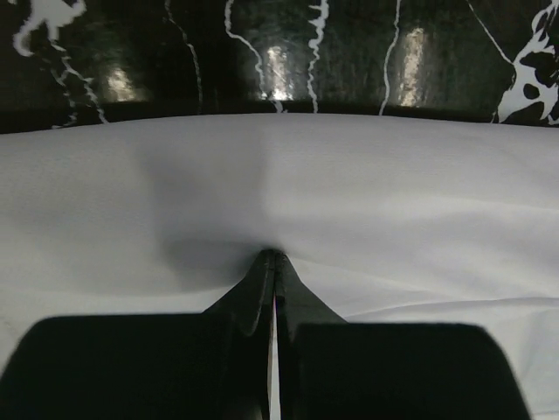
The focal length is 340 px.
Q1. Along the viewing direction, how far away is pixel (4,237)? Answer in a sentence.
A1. The z-distance from the camera to pixel (4,237) is 4.5 inches.

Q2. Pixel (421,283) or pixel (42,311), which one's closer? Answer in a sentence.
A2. Of pixel (421,283) and pixel (42,311), the one nearer the lens is pixel (42,311).

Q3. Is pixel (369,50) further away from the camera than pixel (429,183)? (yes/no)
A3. No.

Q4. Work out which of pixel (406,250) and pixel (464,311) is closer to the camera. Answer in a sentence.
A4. Measured from the camera, the closer of pixel (406,250) and pixel (464,311) is pixel (406,250).

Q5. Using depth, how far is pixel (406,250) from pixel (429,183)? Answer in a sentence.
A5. A string stretched from pixel (406,250) to pixel (429,183) would measure 1.3 inches.

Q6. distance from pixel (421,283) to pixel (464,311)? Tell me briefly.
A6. Straight-line distance, pixel (421,283) to pixel (464,311): 1.6 inches.

